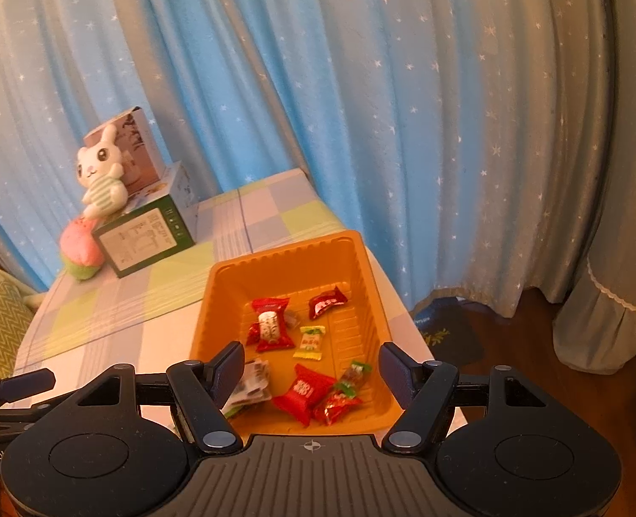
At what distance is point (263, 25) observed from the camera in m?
0.627

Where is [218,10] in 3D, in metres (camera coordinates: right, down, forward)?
(-0.242, -0.622, 0.583)

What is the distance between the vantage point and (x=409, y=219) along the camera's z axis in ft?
3.205

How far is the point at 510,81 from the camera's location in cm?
66.5

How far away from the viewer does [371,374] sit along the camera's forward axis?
31.4 cm

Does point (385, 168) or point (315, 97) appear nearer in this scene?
point (315, 97)

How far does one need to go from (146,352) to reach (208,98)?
673 millimetres

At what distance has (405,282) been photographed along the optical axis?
1128 millimetres

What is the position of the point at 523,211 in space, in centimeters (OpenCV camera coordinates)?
(66.5, -15.8, 86.9)

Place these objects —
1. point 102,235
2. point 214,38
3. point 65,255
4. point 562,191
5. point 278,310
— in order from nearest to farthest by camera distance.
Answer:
1. point 278,310
2. point 102,235
3. point 65,255
4. point 214,38
5. point 562,191

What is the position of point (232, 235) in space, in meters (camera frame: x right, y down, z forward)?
(-0.171, -0.046, 0.624)

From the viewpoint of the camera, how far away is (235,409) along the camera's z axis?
28.0cm

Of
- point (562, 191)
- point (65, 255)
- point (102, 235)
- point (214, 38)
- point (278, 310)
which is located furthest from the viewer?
point (562, 191)

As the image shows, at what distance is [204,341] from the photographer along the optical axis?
338mm

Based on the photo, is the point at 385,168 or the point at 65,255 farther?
the point at 385,168

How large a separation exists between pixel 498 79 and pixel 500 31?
148mm

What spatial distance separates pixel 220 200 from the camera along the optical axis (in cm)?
78.8

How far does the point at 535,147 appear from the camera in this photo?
0.718 m

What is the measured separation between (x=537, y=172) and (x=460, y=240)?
39.3 cm

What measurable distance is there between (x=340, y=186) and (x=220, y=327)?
0.671 metres

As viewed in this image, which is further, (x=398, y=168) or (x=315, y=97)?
(x=398, y=168)

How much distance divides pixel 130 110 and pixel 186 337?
1.760 feet

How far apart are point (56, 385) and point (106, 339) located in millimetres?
146
